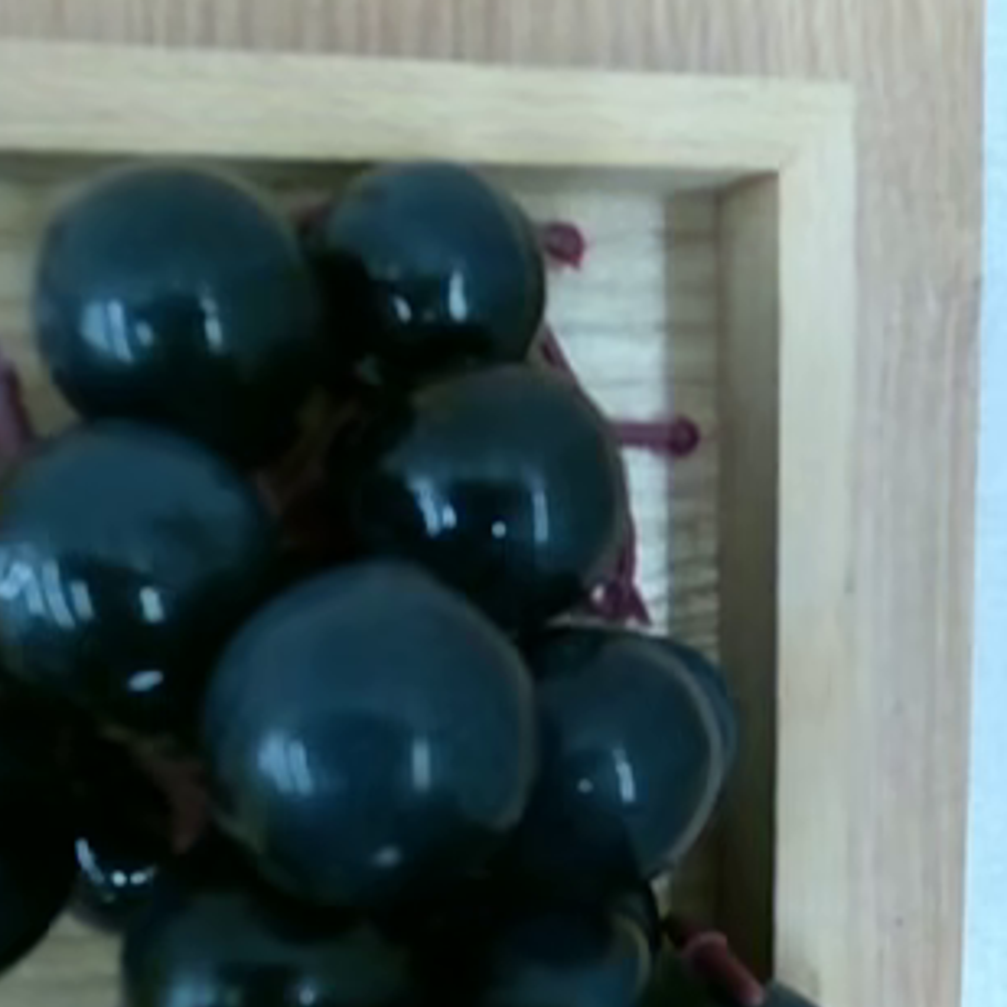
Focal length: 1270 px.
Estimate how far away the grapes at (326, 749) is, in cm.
7.7
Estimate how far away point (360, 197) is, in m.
0.092
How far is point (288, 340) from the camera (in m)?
0.087
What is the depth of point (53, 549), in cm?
7.7
